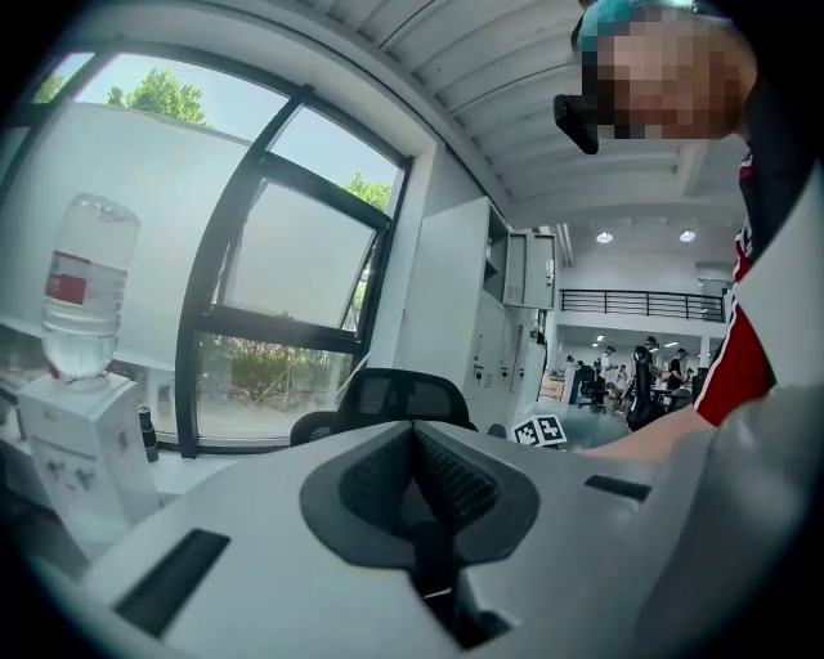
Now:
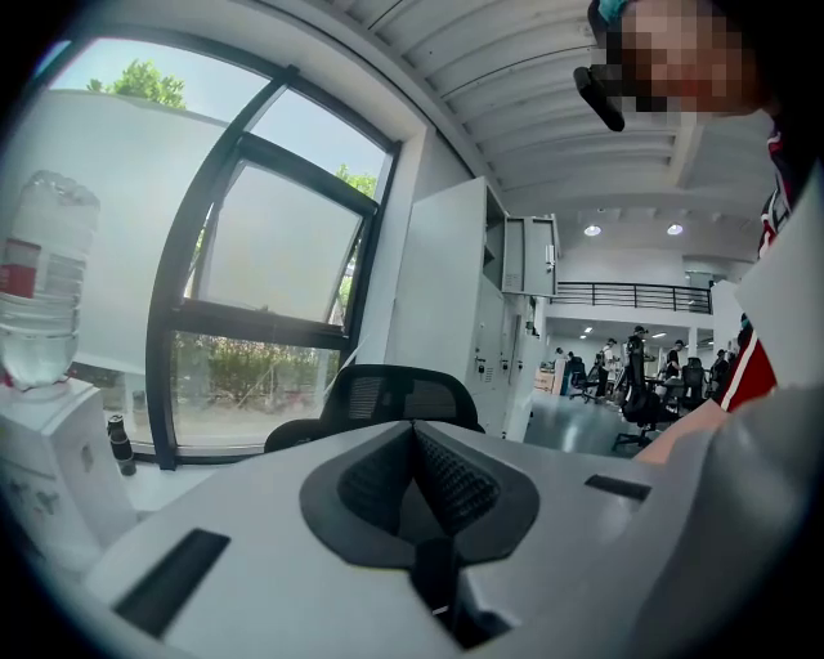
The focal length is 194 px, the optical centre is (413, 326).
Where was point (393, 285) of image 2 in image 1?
[402, 296]
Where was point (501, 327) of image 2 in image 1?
[502, 337]
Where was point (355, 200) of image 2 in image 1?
[369, 215]
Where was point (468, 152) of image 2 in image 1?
[476, 166]
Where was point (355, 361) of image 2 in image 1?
[367, 364]
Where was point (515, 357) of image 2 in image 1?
[517, 365]
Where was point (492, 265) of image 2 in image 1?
[494, 279]
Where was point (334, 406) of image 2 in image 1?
[347, 404]
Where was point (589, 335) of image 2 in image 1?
[601, 343]
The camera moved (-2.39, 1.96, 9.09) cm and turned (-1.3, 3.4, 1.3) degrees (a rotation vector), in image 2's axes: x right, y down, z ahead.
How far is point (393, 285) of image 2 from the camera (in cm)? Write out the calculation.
Match in image 1: (402, 296)
Lens distortion: small
Corrected for the turn = (402, 296) rotated by (1.3, -3.4, -1.3) degrees = (390, 292)
Parallax in y = 292 - 285 = 7 px, too small to triangulate
Depth: about 100.5 cm
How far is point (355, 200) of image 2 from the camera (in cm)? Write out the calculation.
Match in image 1: (369, 215)
Lens distortion: too large to triangulate
Depth: about 108.6 cm
